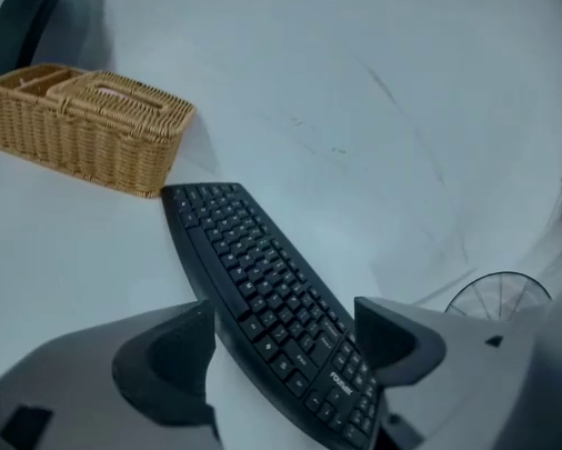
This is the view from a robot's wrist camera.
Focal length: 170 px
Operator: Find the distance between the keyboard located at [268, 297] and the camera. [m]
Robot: approximately 0.186 m
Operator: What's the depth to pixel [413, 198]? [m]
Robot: approximately 0.343 m
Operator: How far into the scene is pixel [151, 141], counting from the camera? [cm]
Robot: approximately 13.5 cm
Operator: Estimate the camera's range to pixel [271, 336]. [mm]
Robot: approximately 157 mm
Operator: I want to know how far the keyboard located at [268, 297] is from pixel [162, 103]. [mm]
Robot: approximately 280 mm
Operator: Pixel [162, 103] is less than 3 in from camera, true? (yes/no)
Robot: no
